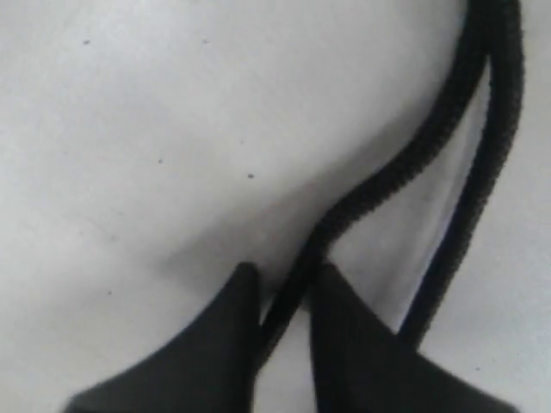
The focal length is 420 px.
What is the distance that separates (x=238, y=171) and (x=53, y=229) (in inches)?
2.04

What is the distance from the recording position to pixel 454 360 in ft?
0.426

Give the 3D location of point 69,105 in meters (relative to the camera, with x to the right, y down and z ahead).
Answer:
(-0.047, -0.019, 0.099)

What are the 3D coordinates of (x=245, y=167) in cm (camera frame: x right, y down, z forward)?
(-0.7, -0.5, 10.4)

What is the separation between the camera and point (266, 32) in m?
0.092

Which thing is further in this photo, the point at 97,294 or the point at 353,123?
the point at 97,294

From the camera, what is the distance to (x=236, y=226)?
0.111 metres

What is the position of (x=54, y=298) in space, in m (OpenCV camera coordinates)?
(-0.062, 0.031, 0.121)

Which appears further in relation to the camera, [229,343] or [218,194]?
[218,194]

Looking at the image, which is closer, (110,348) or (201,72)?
(201,72)

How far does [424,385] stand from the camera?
0.205 feet

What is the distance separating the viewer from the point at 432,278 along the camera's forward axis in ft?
0.375

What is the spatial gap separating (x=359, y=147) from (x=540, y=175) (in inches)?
1.76

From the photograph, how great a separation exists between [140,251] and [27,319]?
43 millimetres

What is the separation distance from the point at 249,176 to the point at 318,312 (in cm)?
3.7

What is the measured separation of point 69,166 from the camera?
0.344 ft

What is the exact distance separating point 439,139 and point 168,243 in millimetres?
73

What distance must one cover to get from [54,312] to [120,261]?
2.8cm

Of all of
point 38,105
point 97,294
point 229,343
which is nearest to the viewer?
point 229,343

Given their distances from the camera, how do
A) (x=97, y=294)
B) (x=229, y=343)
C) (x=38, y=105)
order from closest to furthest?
(x=229, y=343), (x=38, y=105), (x=97, y=294)

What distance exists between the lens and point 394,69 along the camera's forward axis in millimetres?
95

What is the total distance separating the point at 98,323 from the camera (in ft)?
0.409

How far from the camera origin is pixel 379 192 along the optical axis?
10.4 cm
